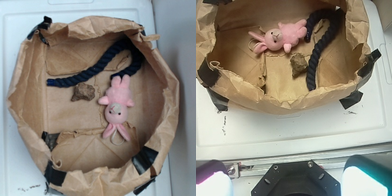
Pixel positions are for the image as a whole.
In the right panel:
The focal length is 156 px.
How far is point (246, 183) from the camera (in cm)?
28.3
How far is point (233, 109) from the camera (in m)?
0.291
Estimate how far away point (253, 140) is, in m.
0.285
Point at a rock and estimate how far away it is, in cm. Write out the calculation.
Pixel: (298, 64)
Edges: (297, 53), (300, 73)
Size in pixels = sqrt((300 - 297)^2 + (73 - 53)^2) = 20 px
Physical size: about 3.5 cm
Distance from the camera = focal length * physical size / size in pixels = 156 * 3.5 / 20 = 27.3 cm
